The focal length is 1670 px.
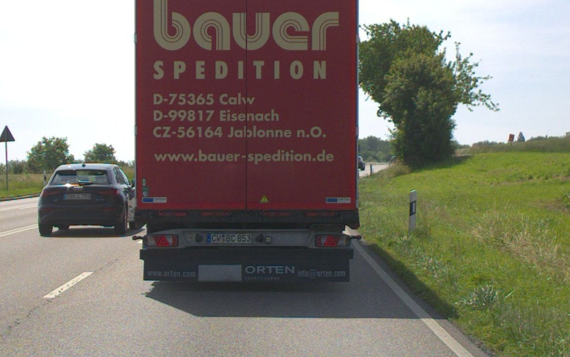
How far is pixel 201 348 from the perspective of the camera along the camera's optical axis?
44.0 feet

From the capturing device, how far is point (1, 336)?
14207mm

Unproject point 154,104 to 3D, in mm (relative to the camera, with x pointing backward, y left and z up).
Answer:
(-18686, 1457, 827)

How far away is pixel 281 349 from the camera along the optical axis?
44.2ft

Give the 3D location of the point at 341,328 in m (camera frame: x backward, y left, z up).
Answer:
(-15.13, -0.51, -1.34)

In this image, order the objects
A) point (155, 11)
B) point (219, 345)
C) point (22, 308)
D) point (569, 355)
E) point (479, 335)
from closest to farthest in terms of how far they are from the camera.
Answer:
point (569, 355) < point (219, 345) < point (479, 335) < point (22, 308) < point (155, 11)

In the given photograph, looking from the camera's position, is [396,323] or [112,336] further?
[396,323]

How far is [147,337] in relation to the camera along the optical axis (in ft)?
47.2

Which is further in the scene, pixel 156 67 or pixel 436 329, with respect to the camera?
pixel 156 67

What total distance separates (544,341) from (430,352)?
3.20ft

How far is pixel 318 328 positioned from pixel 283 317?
0.99 m

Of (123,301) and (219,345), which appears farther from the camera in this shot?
(123,301)

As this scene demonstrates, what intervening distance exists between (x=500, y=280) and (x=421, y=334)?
491cm

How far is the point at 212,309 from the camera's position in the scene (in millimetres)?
16945

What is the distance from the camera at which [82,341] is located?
45.8 feet

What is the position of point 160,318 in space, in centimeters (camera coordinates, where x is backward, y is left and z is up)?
(-1596, 119, -132)

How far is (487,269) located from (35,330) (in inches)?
298

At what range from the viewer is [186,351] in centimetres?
1327

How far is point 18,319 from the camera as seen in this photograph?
51.6 ft

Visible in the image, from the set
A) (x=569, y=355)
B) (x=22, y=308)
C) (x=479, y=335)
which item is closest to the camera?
(x=569, y=355)

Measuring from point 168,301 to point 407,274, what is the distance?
208 inches

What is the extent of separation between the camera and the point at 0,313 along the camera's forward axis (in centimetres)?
1624

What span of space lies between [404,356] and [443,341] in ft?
4.33
